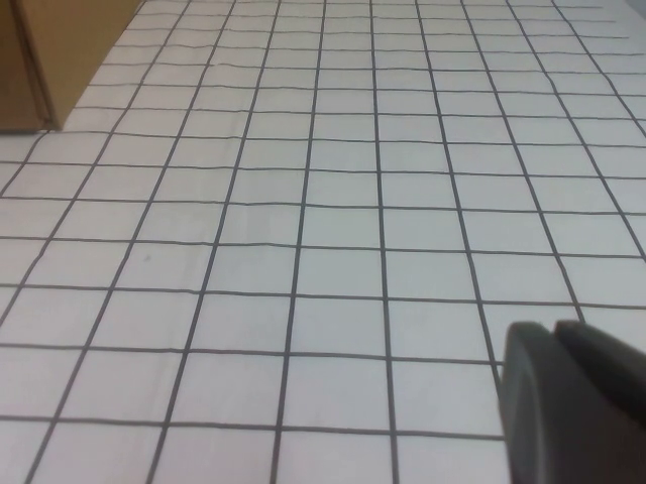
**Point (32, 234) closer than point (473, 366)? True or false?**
False.

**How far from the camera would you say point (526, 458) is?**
10.0 cm.

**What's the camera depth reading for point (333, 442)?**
25.4 cm.

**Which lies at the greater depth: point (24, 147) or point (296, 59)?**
Point (296, 59).

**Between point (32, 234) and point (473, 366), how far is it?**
25.9 cm.

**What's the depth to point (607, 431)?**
6.7 cm.

